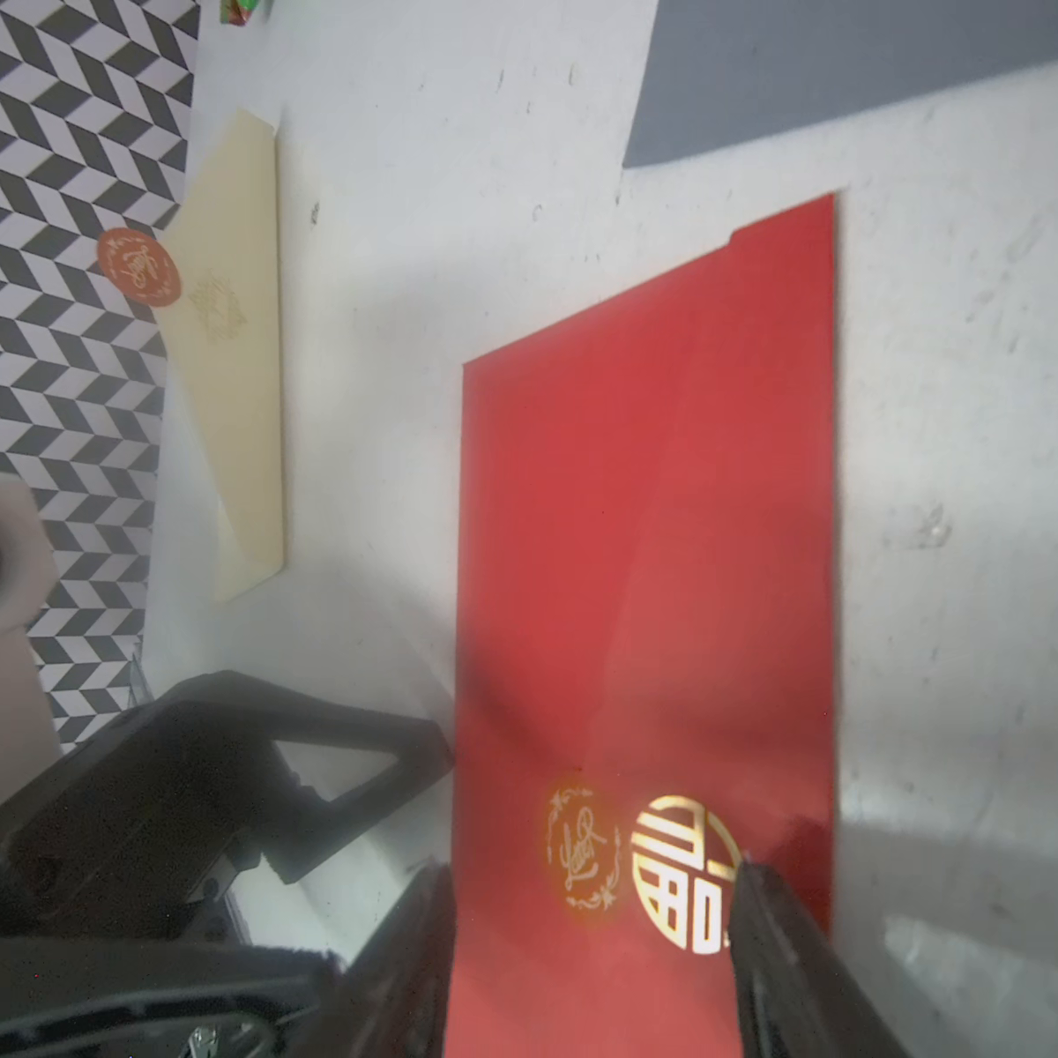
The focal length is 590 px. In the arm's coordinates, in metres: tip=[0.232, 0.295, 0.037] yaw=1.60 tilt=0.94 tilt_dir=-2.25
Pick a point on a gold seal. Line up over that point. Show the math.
Gold seal: at (680, 879)
Spot straight below the gripper: (662, 843)
Error right in the picture ≈ 0.003 m
Error up in the picture ≈ -0.005 m
Picture right, in the arm's axes = (cos(yaw), sin(yaw)) = (cos(1.60), sin(1.60)) = (-0.029, 1.000)
Picture up, in the arm's axes = (-sin(yaw), cos(yaw)) = (-1.000, -0.029)
Move = error right × picture right + error up × picture up = 0.003 × (-0.029, 1.000) + (-0.005) × (-1.000, -0.029) = (0.005, 0.003) m
Goal = tip + move = (0.232, 0.295) + (0.005, 0.003) = (0.237, 0.298) m
Distance to move = √(0.005² + 0.003²) = 0.006 m
Lined up before the move (within 0.02 m)? 0.006 < 0.02, so yes
